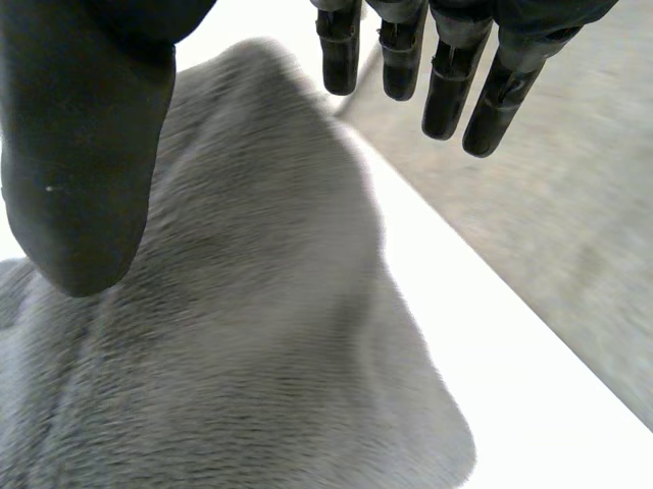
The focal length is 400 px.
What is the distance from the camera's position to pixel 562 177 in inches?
23.31

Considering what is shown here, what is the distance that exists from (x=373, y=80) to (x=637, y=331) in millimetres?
667

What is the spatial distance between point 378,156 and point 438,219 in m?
0.215

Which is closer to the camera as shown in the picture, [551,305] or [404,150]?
[551,305]

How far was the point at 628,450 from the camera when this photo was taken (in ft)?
1.458

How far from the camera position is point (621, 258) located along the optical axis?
0.533 m

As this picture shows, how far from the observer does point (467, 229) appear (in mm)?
696

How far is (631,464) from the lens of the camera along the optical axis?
430 mm

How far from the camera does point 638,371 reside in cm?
51.1

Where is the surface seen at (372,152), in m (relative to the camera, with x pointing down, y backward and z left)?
(-0.187, -0.844, -0.105)

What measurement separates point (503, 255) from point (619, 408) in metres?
0.252

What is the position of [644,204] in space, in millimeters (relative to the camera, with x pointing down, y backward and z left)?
(-48, -520, -420)

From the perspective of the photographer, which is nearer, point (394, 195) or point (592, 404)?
point (592, 404)

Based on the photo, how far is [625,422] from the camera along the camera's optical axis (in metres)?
0.486

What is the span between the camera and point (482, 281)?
599 mm

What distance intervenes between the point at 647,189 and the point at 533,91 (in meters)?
0.224

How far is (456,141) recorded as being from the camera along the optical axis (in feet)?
2.377

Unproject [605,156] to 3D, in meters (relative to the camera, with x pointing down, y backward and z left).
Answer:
(-0.119, -0.555, -0.394)

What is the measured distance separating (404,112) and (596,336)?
1.708 feet

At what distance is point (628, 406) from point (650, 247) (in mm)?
208
